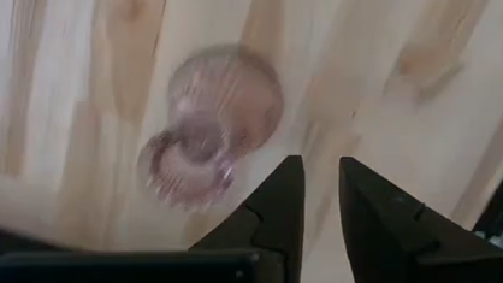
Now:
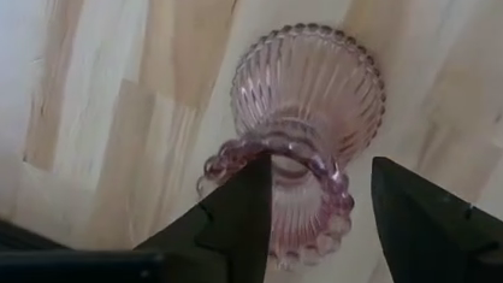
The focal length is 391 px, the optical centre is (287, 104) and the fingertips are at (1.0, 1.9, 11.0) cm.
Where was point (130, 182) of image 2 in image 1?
[89, 184]
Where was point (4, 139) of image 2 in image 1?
out of view
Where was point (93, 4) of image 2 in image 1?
[46, 46]
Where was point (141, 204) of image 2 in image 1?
[98, 201]
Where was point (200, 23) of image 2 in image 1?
[131, 57]
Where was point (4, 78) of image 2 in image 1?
out of view
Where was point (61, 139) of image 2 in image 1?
[28, 152]
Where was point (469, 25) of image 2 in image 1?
[327, 43]
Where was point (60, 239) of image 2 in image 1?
[34, 236]
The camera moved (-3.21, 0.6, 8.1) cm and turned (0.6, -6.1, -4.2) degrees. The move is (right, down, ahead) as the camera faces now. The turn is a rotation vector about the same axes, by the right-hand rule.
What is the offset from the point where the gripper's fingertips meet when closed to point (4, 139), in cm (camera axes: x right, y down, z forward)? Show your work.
In image 1: out of view, so can't triangulate
Depth ≈ 23.2 cm
Right of the camera ≈ -17.0 cm
Down from the camera ≈ 2.1 cm
From the fingertips = (right, down, depth) - fingertips = (-17.0, 2.1, 23.2) - (1.0, 1.9, 11.0) = (-18.0, 0.2, 12.2) cm
Would the fingertips close on that exact spot? no
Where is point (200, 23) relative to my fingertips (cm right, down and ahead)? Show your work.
In image 1: (131, 57)
Lens distortion: small
Corrected for the turn = (131, 57) rotated by (-0.6, 6.1, 4.2) degrees = (181, 53)
Disparity in y = 53 - 23 = 30 px
Pixels from centre = 53 - 104 = -51 px
Depth = (focal length * move down - pixels from centre * move ahead) / disparity = (391 * 0.6 - (-51) * 8.1) / 30 = (234.6 - (-413.1)) / 30 = 647.7 / 30 = 21.6 cm
Right of the camera = (x - centre x) * depth / focal length = (200 - 287) * 21.6 / 391 = -4.8 cm
Down from the camera = (y - centre y) * depth / focal length = (23 - 104) * 21.6 / 391 = -4.5 cm
From the fingertips = (right, down, depth) - fingertips = (-4.8, -4.5, 21.6) - (1.0, 1.9, 11.0) = (-5.8, -6.4, 10.6) cm
Would the fingertips close on that exact spot? no
